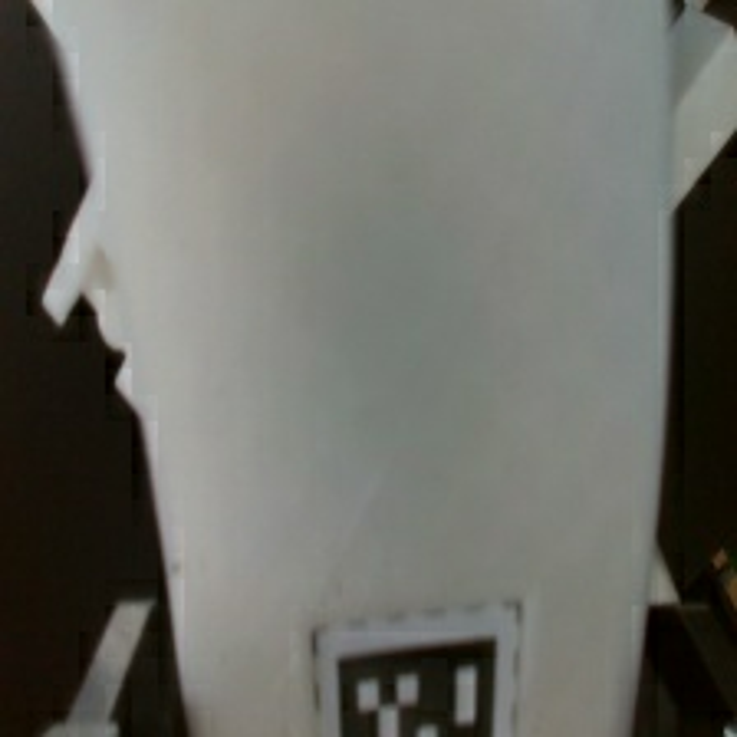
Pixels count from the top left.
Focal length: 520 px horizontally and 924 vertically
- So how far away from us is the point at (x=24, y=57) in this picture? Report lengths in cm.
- I'd estimate 20.4 cm.
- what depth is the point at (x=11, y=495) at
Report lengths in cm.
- Somewhere near 26.2 cm.
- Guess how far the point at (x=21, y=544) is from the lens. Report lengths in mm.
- Looks like 270 mm.
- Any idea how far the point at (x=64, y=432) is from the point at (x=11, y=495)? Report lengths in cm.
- About 3.8 cm apart.
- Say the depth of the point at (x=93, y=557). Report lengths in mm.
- About 275 mm from the camera.
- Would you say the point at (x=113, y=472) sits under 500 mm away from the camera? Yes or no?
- Yes.
